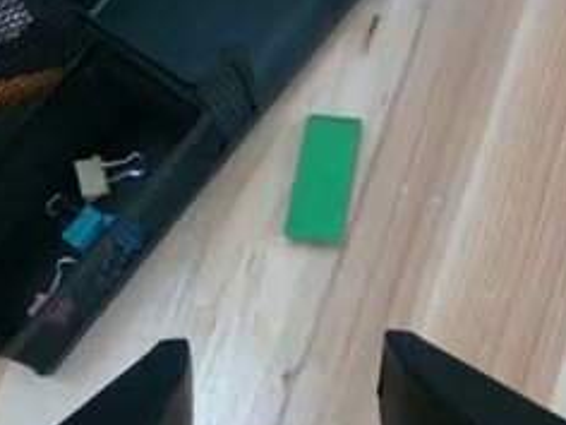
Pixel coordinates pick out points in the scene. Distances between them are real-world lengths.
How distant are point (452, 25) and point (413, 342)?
0.697ft

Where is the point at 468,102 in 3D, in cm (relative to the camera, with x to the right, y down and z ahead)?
(6.5, -3.9, 28.2)

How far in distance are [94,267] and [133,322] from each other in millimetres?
31

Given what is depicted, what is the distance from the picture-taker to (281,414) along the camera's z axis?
9.92 inches

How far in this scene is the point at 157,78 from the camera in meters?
0.249

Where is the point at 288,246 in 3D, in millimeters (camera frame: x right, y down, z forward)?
(2, 12, 272)

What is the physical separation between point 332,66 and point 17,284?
0.142 meters

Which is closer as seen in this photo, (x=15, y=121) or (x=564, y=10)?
(x=15, y=121)

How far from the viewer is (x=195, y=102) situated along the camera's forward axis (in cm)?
25.0

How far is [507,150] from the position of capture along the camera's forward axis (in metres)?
0.274

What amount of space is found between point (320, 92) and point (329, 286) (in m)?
0.074

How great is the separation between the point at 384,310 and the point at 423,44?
0.332 ft

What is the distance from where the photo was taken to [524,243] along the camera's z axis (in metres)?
0.262

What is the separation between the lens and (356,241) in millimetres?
269

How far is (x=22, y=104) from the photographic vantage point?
0.845 feet

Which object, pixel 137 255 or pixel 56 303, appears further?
pixel 137 255

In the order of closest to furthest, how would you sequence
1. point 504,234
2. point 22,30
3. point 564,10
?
point 22,30 < point 504,234 < point 564,10

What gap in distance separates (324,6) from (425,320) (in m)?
0.126

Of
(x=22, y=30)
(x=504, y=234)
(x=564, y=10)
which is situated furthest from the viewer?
(x=564, y=10)

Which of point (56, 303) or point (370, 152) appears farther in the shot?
point (370, 152)

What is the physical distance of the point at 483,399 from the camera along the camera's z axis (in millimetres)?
83

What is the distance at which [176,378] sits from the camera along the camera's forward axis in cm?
8.8

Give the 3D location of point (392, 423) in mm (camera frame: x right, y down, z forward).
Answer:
(14, 26, 98)
